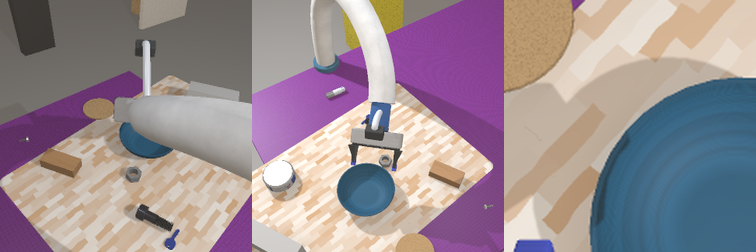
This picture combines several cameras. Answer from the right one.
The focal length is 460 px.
Judging by depth only, is the spot at pixel <505, 106> nearer to the viewer than the bowl @ <741, 234>?
[A] No
[B] Yes
=> A
How far is the spot at pixel <518, 158> away from the bowl @ <741, 234>?
[A] 0.065 meters
[B] 0.138 meters
=> B
In this picture, how far from the camera is the spot at pixel <541, 77>?
[A] 0.138 meters
[B] 0.290 meters
=> B
Quick one: depth of the spot at pixel <571, 168>?
[A] 0.495 meters
[B] 0.273 meters
=> B
Distance of the spot at pixel <687, 111> from the lens?
[A] 0.500 meters
[B] 1.016 meters
[C] 0.246 meters
[D] 0.121 meters
=> C
